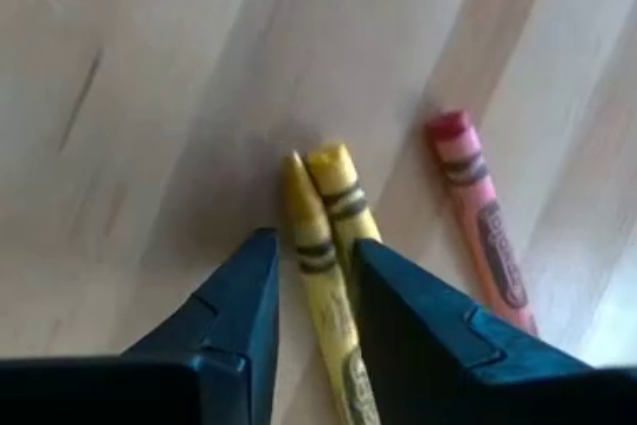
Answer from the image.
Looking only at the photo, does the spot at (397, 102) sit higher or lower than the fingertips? Higher
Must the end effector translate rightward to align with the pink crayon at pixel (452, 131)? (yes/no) Yes
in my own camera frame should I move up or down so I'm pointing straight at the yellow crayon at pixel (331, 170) Up
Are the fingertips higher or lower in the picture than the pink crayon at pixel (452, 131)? Lower
